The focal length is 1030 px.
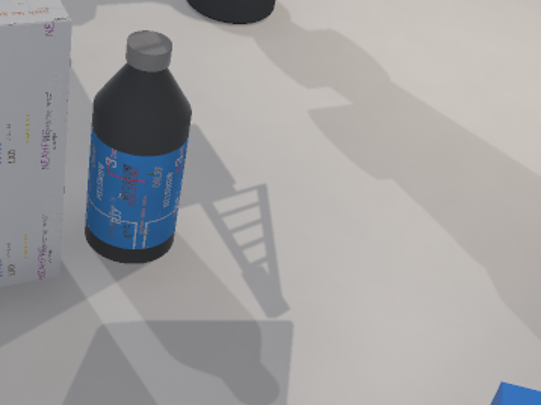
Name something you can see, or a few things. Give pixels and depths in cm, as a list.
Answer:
- bottle [138,154]: 70.2 cm

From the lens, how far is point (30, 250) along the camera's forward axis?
28.14 inches

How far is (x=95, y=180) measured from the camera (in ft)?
2.403

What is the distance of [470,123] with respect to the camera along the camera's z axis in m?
0.996

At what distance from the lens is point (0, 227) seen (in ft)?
2.264

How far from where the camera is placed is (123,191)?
0.722 m

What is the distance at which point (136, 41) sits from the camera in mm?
684
